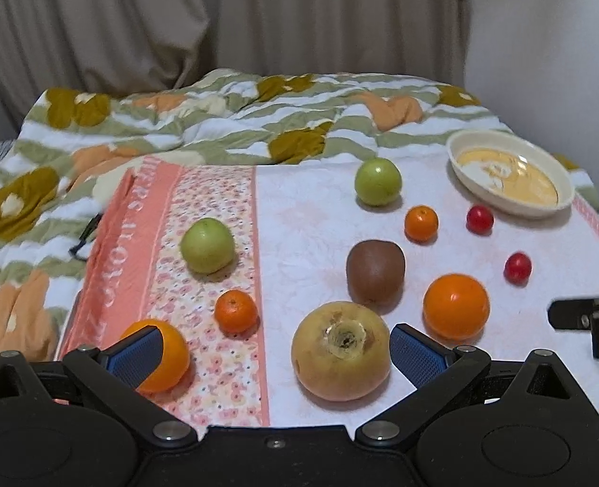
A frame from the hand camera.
Input: what is distance of the big yellow pomegranate seen at (341, 350) to the camera
(in cm) Digits only.
Output: 21.8
Input: what is distance of the surface at (469, 440) to the camera
(in cm) Digits only.
Output: 5.4
Input: what is distance of the cream bowl seen at (561, 183) to the camera
(in cm) Digits only.
Output: 40.6
Input: what is distance of the kiwi seen at (375, 269) to the camera
(in cm) Digits only.
Output: 29.1
Input: what is distance of the surface at (339, 436) to the camera
(in cm) Digits only.
Output: 6.0
Input: what is distance of the surface at (435, 101) to the camera
(in cm) Digits only.
Output: 107.1
Input: The surface at (543, 130) or the surface at (531, 269), farther from camera?
Output: surface at (543, 130)
Input: How far off is the surface at (431, 48) from whoever took this picture? (in cm) Digits only.
Output: 138.3
